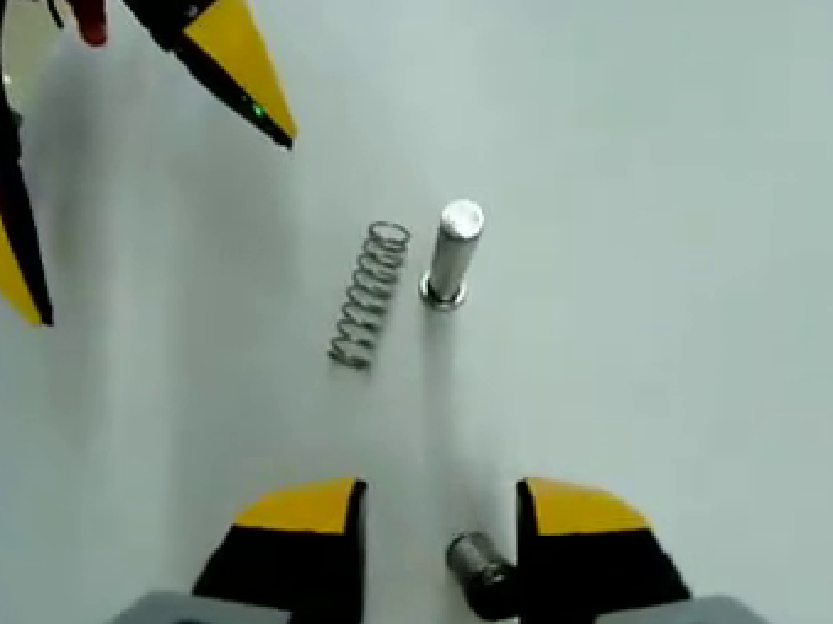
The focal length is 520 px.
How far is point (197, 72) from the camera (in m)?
0.14
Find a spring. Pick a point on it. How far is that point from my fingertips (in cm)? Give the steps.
Where the fingertips would meet: pixel (459, 475), depth ≈ 12.5 cm
Spring: pixel (362, 320), depth ≈ 17.9 cm
Ahead = object depth − fingertip depth = 17.9 − 12.5 = 5.4 cm
Right of the fingertips ≈ -3.3 cm
Down from the fingertips ≈ -3.3 cm
Total distance = √(ahead² + right² + down²) = √(5.4² + (-3.3)² + (-3.3)²) = 7.1 cm
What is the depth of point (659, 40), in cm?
26.0
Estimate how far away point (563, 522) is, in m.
0.08
